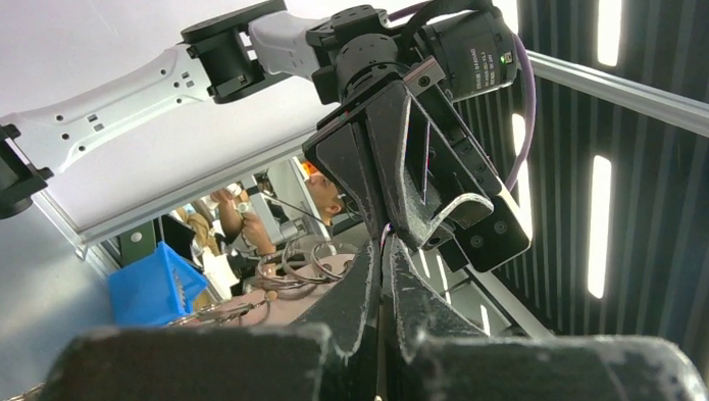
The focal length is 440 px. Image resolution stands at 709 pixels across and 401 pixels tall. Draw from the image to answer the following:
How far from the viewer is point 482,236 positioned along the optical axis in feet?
0.939

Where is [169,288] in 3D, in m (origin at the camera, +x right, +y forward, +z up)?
(-0.320, 0.794, -0.153)

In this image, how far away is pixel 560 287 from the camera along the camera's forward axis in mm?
3489

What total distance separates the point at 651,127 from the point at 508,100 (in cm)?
113.8

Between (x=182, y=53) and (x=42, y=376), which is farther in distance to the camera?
(x=42, y=376)

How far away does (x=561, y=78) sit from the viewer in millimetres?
755

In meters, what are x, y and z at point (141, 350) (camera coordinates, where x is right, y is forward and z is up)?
(-0.016, 0.034, -0.011)

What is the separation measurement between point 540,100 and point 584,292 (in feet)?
5.014

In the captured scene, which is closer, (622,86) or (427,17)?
(427,17)

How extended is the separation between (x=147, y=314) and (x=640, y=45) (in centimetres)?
226.9

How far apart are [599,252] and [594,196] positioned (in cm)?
44.0

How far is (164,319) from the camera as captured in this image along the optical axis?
2.527 feet

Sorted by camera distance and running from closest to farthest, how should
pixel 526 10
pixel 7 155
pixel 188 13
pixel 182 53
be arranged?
pixel 7 155 → pixel 182 53 → pixel 188 13 → pixel 526 10

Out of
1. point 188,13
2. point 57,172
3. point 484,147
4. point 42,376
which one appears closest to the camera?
point 57,172

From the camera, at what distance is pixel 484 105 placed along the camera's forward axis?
3.422 metres

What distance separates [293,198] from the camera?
40.99 inches

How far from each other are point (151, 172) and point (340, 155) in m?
0.712

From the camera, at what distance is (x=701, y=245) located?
2167 mm

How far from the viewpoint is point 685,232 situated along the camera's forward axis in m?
2.151

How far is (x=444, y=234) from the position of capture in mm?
254

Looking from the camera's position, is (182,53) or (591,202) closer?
(182,53)

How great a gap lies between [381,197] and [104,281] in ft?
2.679

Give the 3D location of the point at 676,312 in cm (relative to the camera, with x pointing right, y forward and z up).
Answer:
(191.8, 247.4, -67.0)
